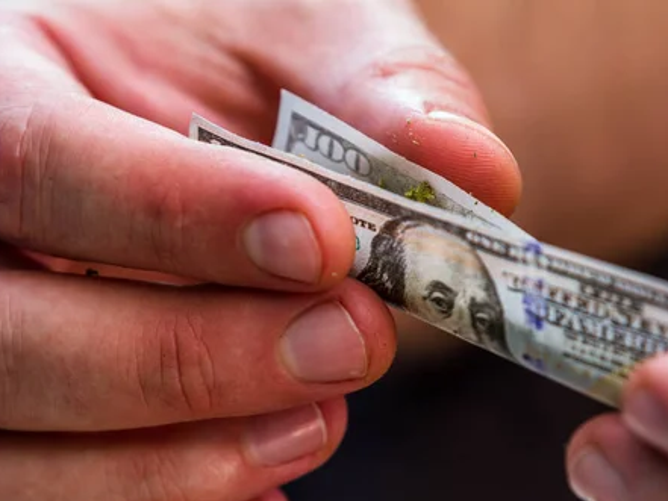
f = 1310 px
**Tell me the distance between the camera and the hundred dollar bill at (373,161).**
Somewhere near 7.5 inches.

